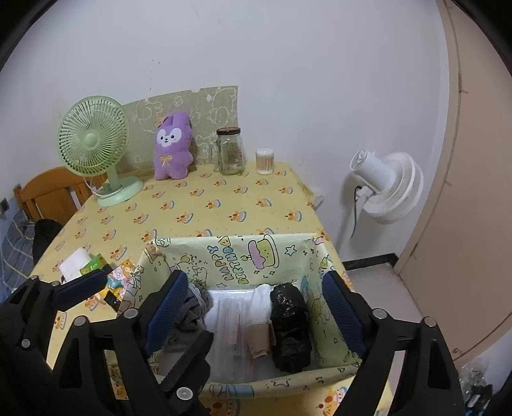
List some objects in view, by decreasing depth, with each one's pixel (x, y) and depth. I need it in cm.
cotton swab container: [265, 160], 56.8 cm
purple plush toy: [172, 157], 54.6 cm
white fan: [394, 183], 54.1 cm
glass jar: [228, 144], 53.9 cm
fabric storage box: [302, 260], 22.7 cm
gray cloth: [190, 316], 18.8 cm
clear plastic case: [228, 357], 17.7 cm
black plastic bag: [291, 352], 15.6 cm

